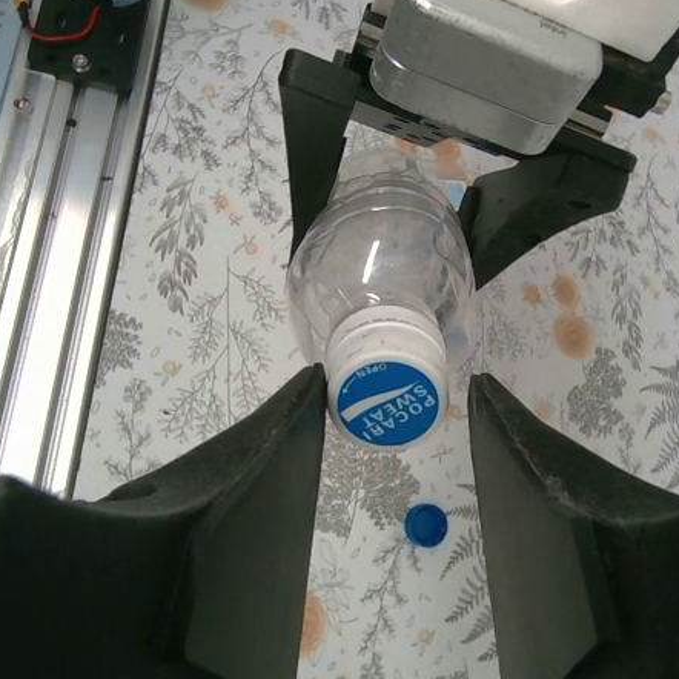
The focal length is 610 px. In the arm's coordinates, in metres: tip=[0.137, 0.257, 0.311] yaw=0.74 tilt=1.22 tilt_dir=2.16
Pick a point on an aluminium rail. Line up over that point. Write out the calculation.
Aluminium rail: pixel (2, 172)
Spot straight below the gripper: (396, 385)
Error right in the image ≈ -0.175 m
Error up in the image ≈ 0.188 m
Image right, in the arm's axes = (cos(yaw), sin(yaw)) = (cos(0.74), sin(0.74)) = (0.738, 0.674)
Image up, in the arm's axes = (-sin(yaw), cos(yaw)) = (-0.674, 0.738)
Move = error right × image right + error up × image up = -0.175 × (0.738, 0.674) + 0.188 × (-0.674, 0.738) = (-0.256, 0.021) m
Target = tip + move = (0.137, 0.257) + (-0.256, 0.021) = (-0.119, 0.278) m
Distance to move = √((-0.256)² + 0.021²) = 0.257 m
Lined up before the move (within 0.02 m)? 0.257 ≥ 0.02, so no
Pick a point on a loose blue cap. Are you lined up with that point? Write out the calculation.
Loose blue cap: pixel (427, 523)
Spot straight below the gripper: (396, 385)
Error right in the image ≈ 0.140 m
Error up in the image ≈ -0.040 m
Image right, in the arm's axes = (cos(yaw), sin(yaw)) = (cos(0.74), sin(0.74)) = (0.738, 0.674)
Image up, in the arm's axes = (-sin(yaw), cos(yaw)) = (-0.674, 0.738)
Move = error right × image right + error up × image up = 0.140 × (0.738, 0.674) + (-0.040) × (-0.674, 0.738) = (0.130, 0.065) m
Target = tip + move = (0.137, 0.257) + (0.130, 0.065) = (0.267, 0.322) m
Distance to move = √(0.130² + 0.065²) = 0.145 m
Lined up (within 0.02 m)? 0.145 ≥ 0.02, so no
